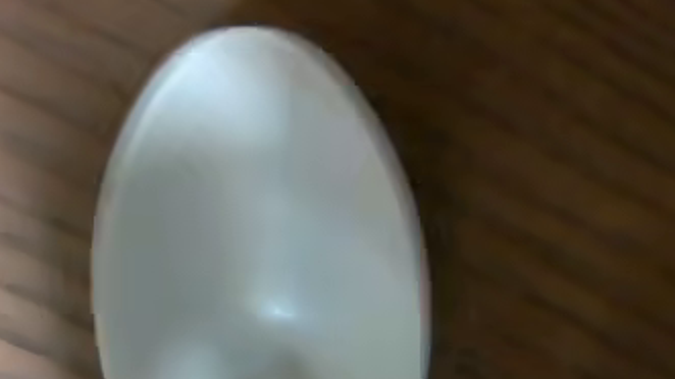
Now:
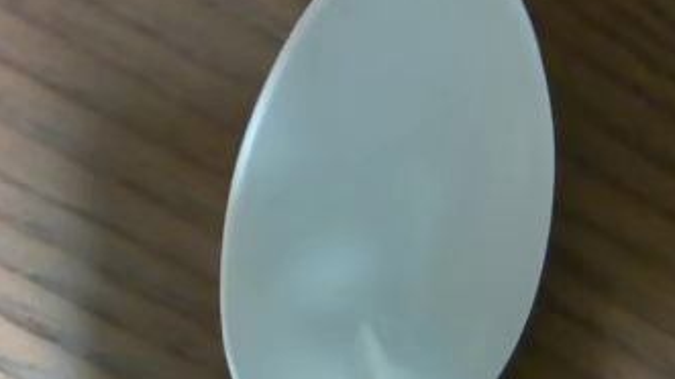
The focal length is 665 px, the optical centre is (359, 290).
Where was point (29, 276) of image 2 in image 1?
[7, 286]
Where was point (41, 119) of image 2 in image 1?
[12, 130]
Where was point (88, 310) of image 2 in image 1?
[67, 319]
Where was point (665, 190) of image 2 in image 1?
[641, 179]
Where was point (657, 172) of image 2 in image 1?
[631, 161]
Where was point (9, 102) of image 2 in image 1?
out of view
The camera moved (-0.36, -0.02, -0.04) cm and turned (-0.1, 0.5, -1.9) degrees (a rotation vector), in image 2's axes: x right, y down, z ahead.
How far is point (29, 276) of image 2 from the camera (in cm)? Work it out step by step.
Match in image 1: (7, 286)
Lens distortion: small
Corrected for the turn = (7, 286) rotated by (0.1, -0.5, 1.9) degrees = (0, 273)
Disparity in x = 0 - 29 = -29 px
Pixels from centre = 0 - 359 = -359 px
Depth = (focal length · move right - pixels from centre · move ahead) / disparity = (665 · (-0.36) - (-359) · (-0.04)) / (-29) = (-239.4 - 14.36) / (-29) = -253.76 / (-29) = 8.8 cm
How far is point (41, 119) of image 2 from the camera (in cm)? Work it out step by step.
Match in image 1: (12, 130)
Lens distortion: small
Corrected for the turn = (12, 130) rotated by (0.1, -0.5, 1.9) degrees = (10, 116)
Disparity in x = 10 - 41 = -31 px
Pixels from centre = 10 - 359 = -349 px
Depth = (focal length · move right - pixels from centre · move ahead) / disparity = (665 · (-0.36) - (-349) · (-0.04)) / (-31) = (-239.4 - 13.96) / (-31) = -253.36 / (-31) = 8.2 cm
